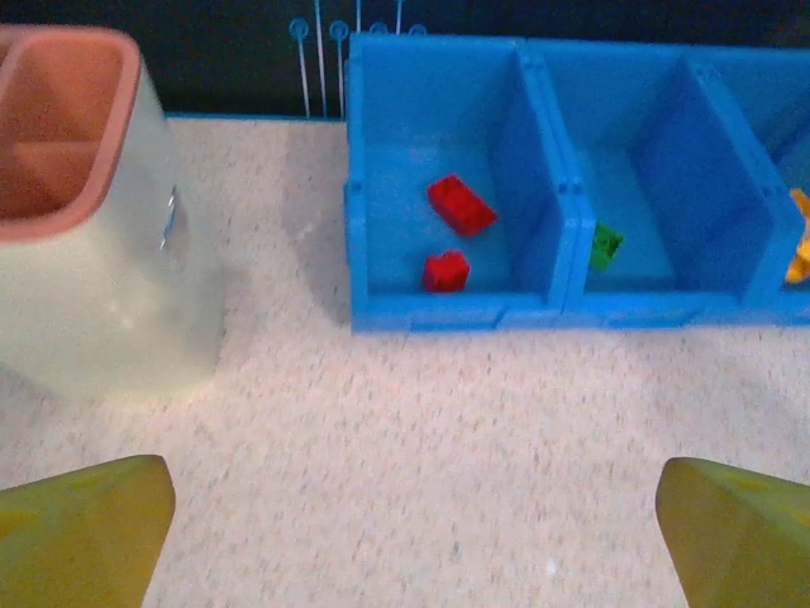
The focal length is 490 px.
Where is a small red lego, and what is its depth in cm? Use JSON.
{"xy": [453, 202], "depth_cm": 44.2}
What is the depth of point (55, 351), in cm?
27.2
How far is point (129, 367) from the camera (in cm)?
30.1
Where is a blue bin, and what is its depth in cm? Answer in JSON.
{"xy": [439, 107], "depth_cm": 46.1}
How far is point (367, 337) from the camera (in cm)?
39.5
